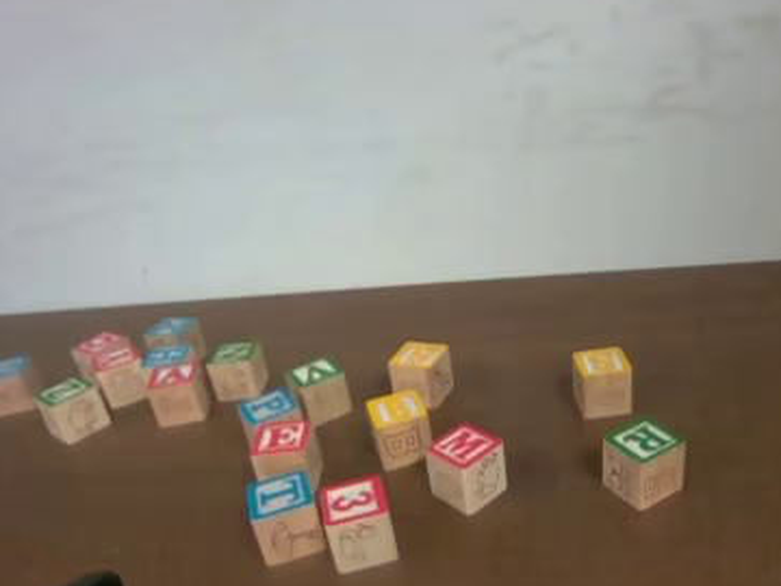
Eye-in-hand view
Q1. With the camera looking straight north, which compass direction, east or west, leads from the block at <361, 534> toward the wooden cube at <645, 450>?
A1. east

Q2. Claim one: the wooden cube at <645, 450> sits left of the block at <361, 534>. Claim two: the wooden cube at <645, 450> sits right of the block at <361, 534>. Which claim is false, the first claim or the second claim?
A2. the first claim

